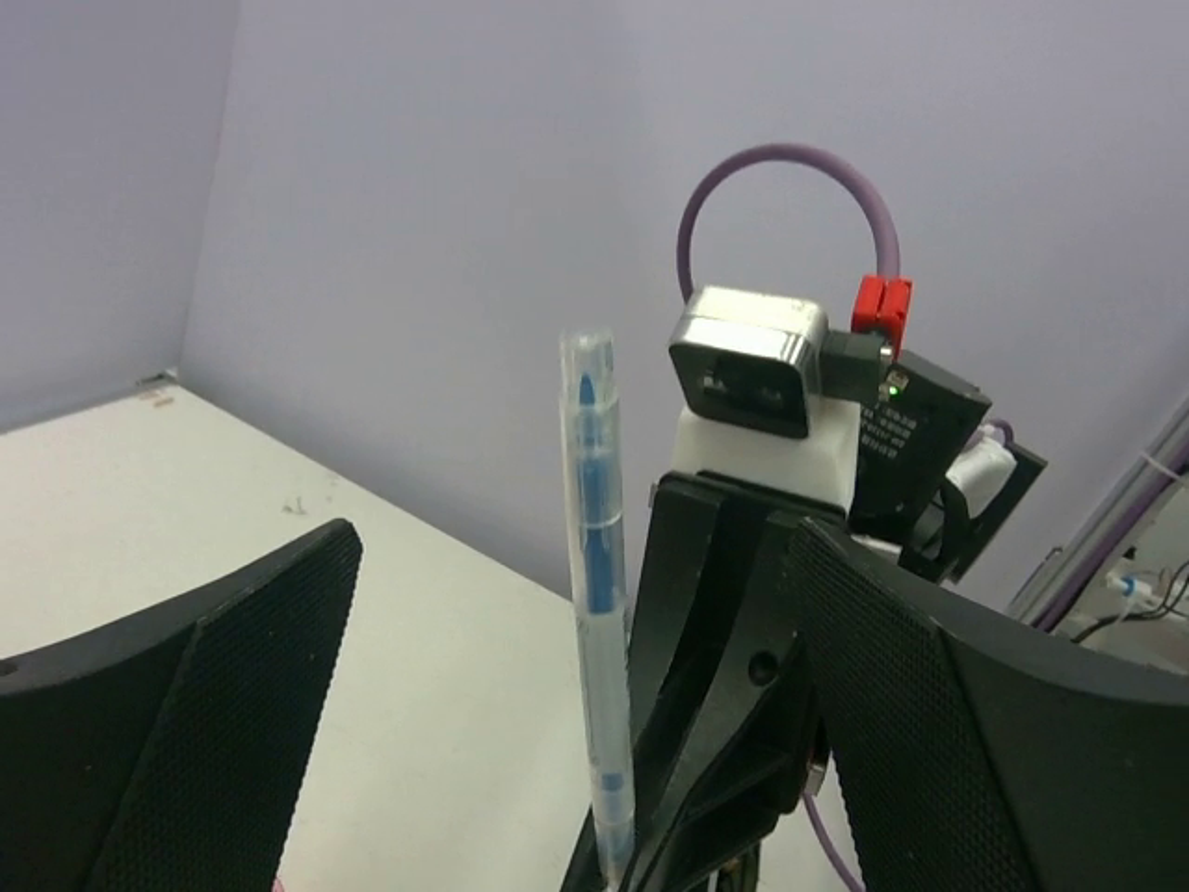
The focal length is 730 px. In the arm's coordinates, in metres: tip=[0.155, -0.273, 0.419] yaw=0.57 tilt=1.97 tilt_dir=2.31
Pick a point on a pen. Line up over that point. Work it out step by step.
Pen: pixel (608, 632)
Going straight down, the gripper lands: below the image
Offset right in the image ≈ 0.009 m
Offset up in the image ≈ -0.013 m (as if seen from straight overhead; perspective puts the point's pixel above the landing spot)
Image right, in the arm's axes = (cos(yaw), sin(yaw)) = (cos(0.57), sin(0.57)) = (0.842, 0.540)
Image up, in the arm's axes = (-sin(yaw), cos(yaw)) = (-0.540, 0.842)
Move = offset right · image right + offset up · image up = 0.009 · (0.842, 0.540) + (-0.013) · (-0.540, 0.842) = (0.015, -0.006) m
Target = tip + move = (0.155, -0.273) + (0.015, -0.006) = (0.170, -0.279) m
Length of the move = √(0.015² + (-0.006)²) = 0.016 m
Already lined up (within 0.02 m)? 0.016 < 0.02, so yes
